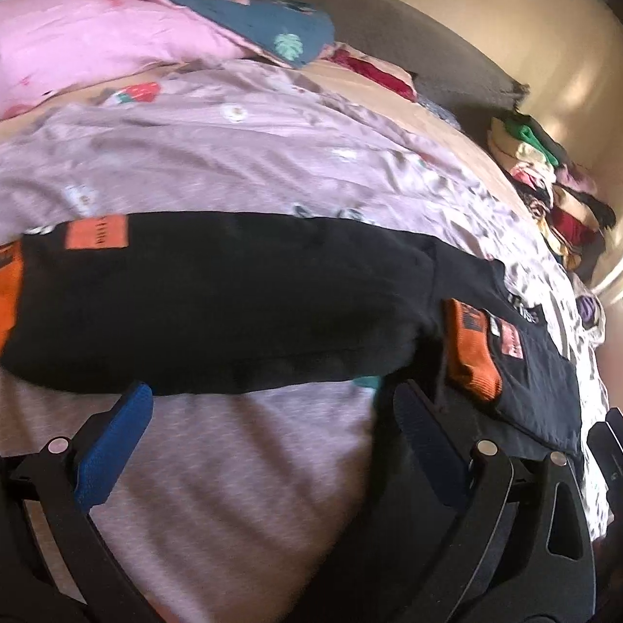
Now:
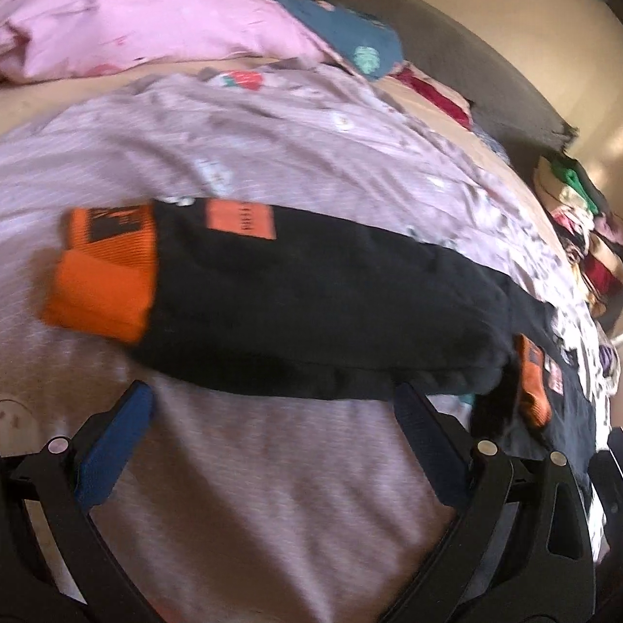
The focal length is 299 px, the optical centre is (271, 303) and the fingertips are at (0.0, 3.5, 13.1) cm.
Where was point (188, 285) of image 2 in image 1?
[44, 304]
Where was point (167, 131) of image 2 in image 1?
[54, 163]
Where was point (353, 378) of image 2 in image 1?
[197, 372]
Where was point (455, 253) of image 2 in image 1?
[355, 223]
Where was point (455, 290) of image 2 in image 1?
[350, 262]
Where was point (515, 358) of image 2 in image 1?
[434, 327]
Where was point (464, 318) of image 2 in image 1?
[357, 292]
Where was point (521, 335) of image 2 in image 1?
[452, 300]
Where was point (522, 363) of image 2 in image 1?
[453, 332]
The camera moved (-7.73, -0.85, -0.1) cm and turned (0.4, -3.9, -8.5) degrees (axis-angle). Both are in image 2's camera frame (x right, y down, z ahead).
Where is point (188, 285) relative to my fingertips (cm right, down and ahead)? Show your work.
In image 1: (44, 304)
Lens distortion: too large to triangulate
Depth ≈ 14.0 cm
Right of the camera = (x − centre x) × depth / focal length = (188 − 271) × 14.0 / 299 = -3.9 cm
Down from the camera = (y − centre y) × depth / focal length = (285 − 303) × 14.0 / 299 = -0.8 cm
From the fingertips = (right, down, depth) − fingertips = (-3.9, -0.8, 14.0) − (0.0, 3.5, 13.1) = (-3.9, -4.3, 0.9) cm
Between the fingers? no
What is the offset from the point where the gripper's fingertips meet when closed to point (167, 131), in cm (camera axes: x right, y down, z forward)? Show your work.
In image 1: (54, 163)
Lens distortion: too large to triangulate
Depth ≈ 20.9 cm
Right of the camera ≈ -8.7 cm
Down from the camera ≈ -14.3 cm
From the fingertips = (right, down, depth) − fingertips = (-8.7, -14.3, 20.9) − (0.0, 3.5, 13.1) = (-8.7, -17.8, 7.8) cm
Between the fingers? no
